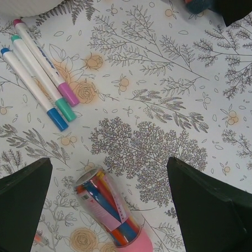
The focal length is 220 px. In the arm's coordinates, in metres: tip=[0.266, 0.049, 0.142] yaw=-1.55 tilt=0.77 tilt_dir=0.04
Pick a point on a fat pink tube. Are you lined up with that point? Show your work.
Fat pink tube: at (110, 215)
Where the gripper would land if lowered vertically: (112, 138)
Gap right in the picture ~ 0.000 m
Gap up in the picture ~ -0.084 m
Picture right, in the arm's axes = (cos(yaw), sin(yaw)) = (cos(-1.55), sin(-1.55)) = (0.021, -1.000)
Picture up, in the arm's axes = (-sin(yaw), cos(yaw)) = (1.000, 0.021)
Move = gap right * picture right + gap up * picture up = 0.000 * (0.021, -1.000) + (-0.084) * (1.000, 0.021) = (-0.084, -0.002) m
Goal = tip + move = (0.266, 0.049) + (-0.084, -0.002) = (0.182, 0.047) m
Distance to move = sqrt((-0.084)**2 + (-0.002)**2) = 0.084 m
Lined up (within 0.02 m)? 0.084 >= 0.02, so no
